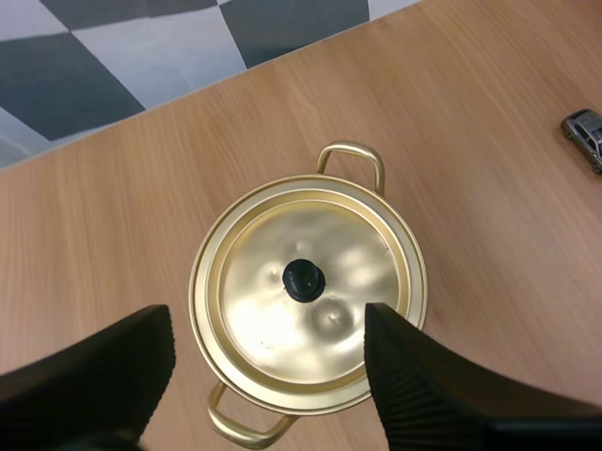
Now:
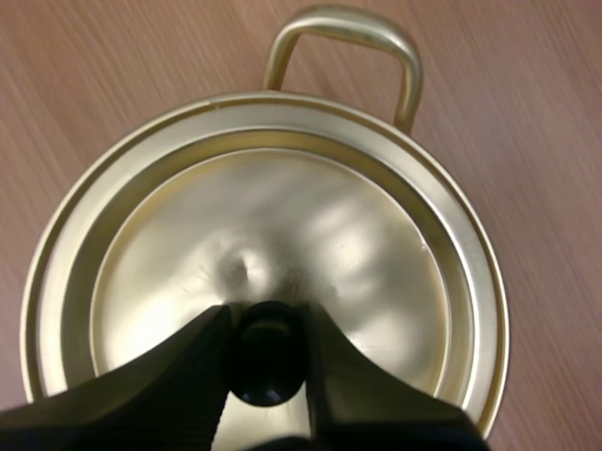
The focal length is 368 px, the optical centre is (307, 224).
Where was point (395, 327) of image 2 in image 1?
[372, 291]
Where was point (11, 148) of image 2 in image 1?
[177, 209]
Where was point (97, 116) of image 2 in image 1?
[224, 194]
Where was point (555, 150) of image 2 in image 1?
[493, 220]
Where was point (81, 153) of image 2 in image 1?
[212, 213]
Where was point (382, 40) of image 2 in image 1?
[366, 155]
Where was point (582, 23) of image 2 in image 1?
[504, 151]
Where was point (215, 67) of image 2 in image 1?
[291, 171]
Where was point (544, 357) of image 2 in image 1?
[494, 356]
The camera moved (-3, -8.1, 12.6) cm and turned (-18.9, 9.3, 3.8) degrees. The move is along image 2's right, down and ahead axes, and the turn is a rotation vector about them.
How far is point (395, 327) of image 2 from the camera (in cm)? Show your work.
In image 1: (372, 291)
Lens distortion: small
Corrected for the turn = (372, 291) rotated by (18.9, -9.3, -3.8) degrees = (311, 166)
Shift in y = 166 - 327 = -161 px
Pixels from centre = 166 - 224 = -58 px
Depth = (focal length * move down - pixels from centre * move ahead) / shift = (368 * (-8.1) - (-58) * 12.6) / (-161) = (-2980.8 - (-730.8)) / (-161) = -2250 / (-161) = 14.0 cm
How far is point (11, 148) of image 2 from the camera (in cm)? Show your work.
In image 1: (177, 209)
Lens distortion: small
Corrected for the turn = (177, 209) rotated by (18.9, -9.3, -3.8) degrees = (87, 87)
Shift in x = 87 - 11 = 76 px
Pixels from centre = 87 - 307 = -220 px
Depth = (focal length * move right - pixels from centre * move ahead) / shift = (368 * (-3) - (-220) * 12.6) / 76 = (-1104 - (-2772)) / 76 = 1668 / 76 = 21.9 cm
